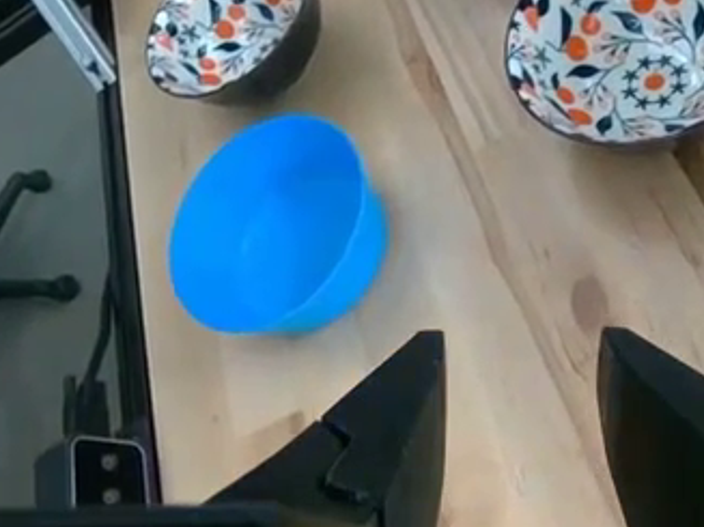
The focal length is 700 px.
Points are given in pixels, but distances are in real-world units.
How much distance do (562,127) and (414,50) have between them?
0.529ft

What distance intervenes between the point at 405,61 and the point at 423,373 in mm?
361

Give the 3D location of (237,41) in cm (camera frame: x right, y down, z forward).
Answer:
(-7.5, -15.0, 48.4)

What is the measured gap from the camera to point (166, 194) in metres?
0.490

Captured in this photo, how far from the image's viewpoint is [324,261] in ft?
1.294

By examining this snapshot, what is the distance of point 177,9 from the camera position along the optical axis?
0.474 meters

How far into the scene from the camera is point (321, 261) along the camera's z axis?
0.395 metres

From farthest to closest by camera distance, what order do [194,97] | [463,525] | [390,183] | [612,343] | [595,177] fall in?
[194,97] > [390,183] > [595,177] > [463,525] > [612,343]

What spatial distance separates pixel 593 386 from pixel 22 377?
75.39 inches

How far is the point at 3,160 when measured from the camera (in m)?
2.411

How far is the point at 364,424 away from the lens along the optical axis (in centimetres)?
7.4

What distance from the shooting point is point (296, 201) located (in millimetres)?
418

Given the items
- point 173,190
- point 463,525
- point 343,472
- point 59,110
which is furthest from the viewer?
point 59,110

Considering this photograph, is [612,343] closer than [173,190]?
Yes

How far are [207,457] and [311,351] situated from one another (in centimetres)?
7.9

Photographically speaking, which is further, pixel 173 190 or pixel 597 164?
pixel 173 190

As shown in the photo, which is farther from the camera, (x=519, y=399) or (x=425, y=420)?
(x=519, y=399)

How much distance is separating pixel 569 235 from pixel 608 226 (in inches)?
0.75

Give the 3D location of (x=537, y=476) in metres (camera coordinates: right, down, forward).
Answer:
(0.080, 0.092, 0.293)

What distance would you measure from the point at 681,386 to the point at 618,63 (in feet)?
0.954

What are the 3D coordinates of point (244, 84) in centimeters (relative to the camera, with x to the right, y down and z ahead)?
(-6.0, -10.3, 41.2)

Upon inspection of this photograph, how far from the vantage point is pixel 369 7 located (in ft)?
1.488

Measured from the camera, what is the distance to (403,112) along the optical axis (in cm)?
40.6
